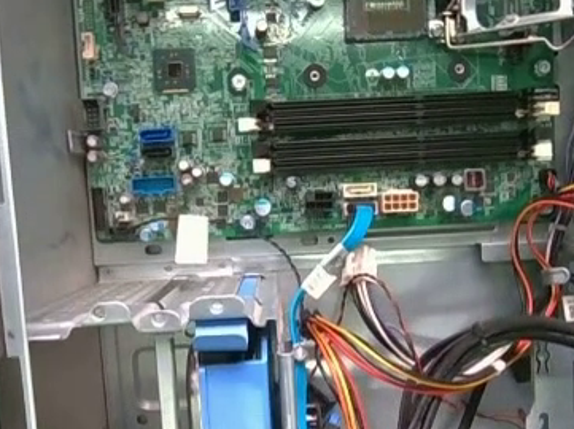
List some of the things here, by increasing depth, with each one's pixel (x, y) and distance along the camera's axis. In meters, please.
1. blue plastic latch: [224, 336], 0.195 m
2. black memory slot: [414, 151], 0.336 m
3. white cable connector: [363, 259], 0.347 m

